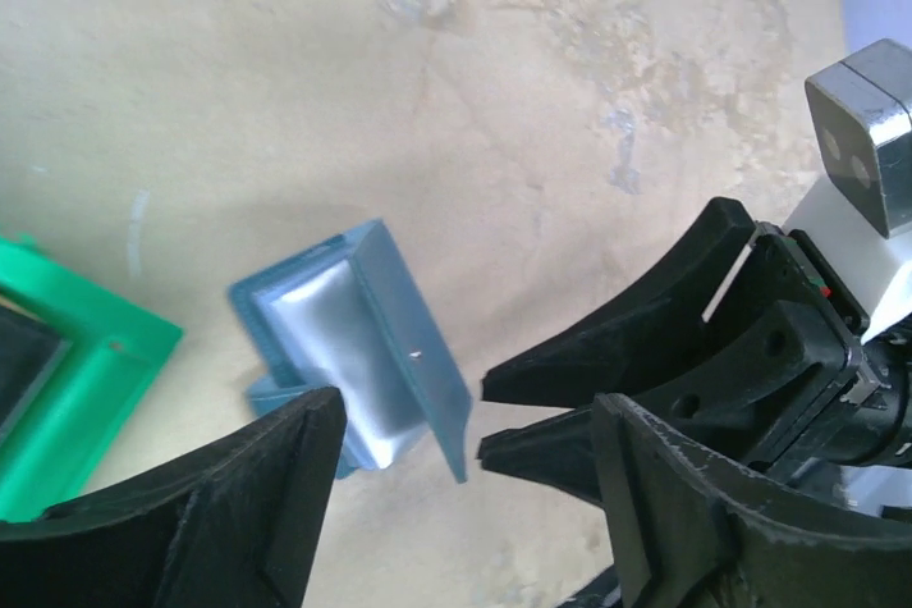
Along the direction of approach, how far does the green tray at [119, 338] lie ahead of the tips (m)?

approximately 0.028 m

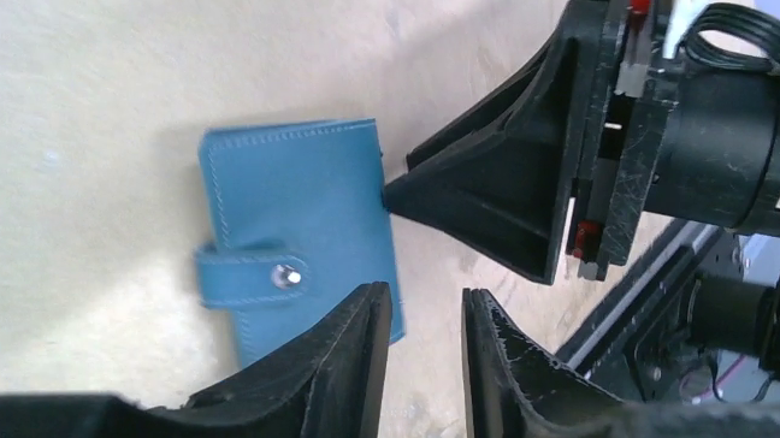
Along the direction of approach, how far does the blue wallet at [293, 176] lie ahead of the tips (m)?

approximately 0.065 m

